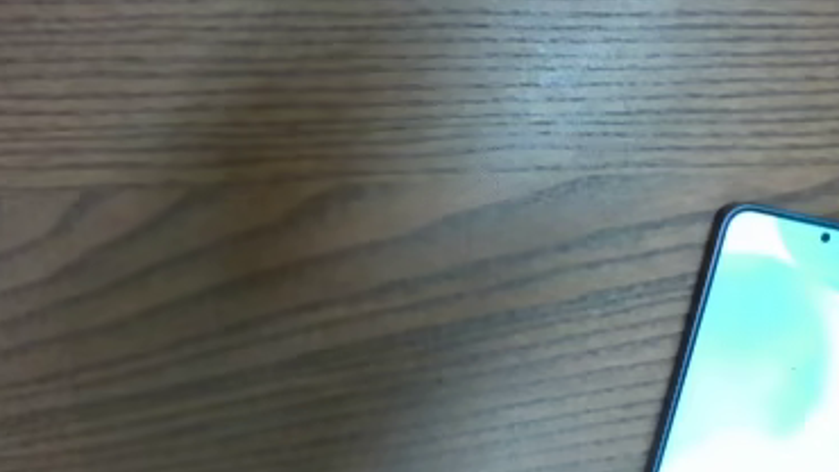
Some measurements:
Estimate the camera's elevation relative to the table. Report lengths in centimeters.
25.4

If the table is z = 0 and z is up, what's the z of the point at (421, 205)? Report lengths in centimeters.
0.0

